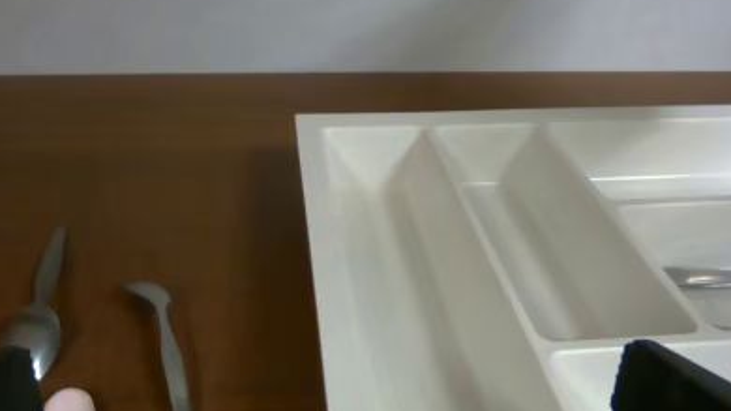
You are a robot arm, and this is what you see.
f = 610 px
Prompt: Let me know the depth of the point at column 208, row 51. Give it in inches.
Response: I'd say 23.1 in.

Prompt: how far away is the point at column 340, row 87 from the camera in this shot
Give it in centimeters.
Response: The camera is 58.8 cm from the point at column 340, row 87.

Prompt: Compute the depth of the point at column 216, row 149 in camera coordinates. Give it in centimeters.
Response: Approximately 48.2 cm.

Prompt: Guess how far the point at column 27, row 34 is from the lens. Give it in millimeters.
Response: I'd estimate 552 mm.

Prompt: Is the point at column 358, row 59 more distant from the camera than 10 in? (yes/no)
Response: Yes

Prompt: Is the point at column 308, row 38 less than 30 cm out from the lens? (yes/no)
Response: No

